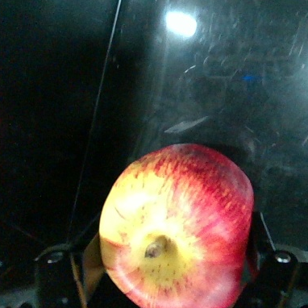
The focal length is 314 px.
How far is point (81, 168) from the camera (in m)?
0.202
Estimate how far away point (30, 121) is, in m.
0.142
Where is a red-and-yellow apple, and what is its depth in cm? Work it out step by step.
Location: (175, 225)
Edge pixels: (99, 226), (250, 226)
Size in the image = 250 - 99 = 151 px
Real size ≈ 6.2 cm
Depth = focal length · real size / size in the image = 314 · 6.2 / 151 = 12.9 cm
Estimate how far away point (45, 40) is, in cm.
13.4
